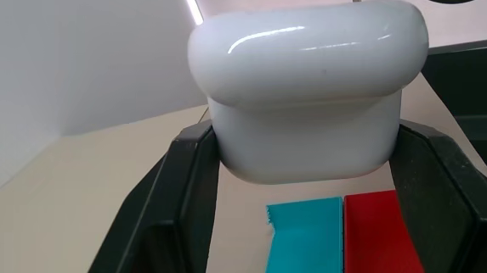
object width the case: 0.048 meters
